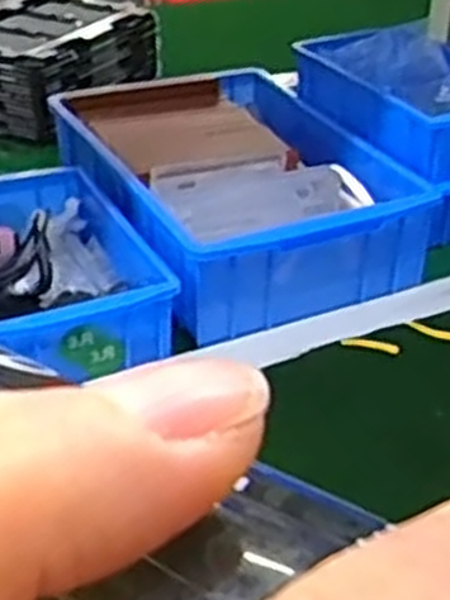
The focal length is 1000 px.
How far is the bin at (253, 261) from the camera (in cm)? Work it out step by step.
Endpoints: (104, 191), (439, 194)
Real span ≈ 28.1 cm
Apparent span = √((439 - 104)² + (194 - 191)²) = 335 px
Distance = focal length · real span / apparent span = 1000 · 28.1 / 335 = 83.9 cm
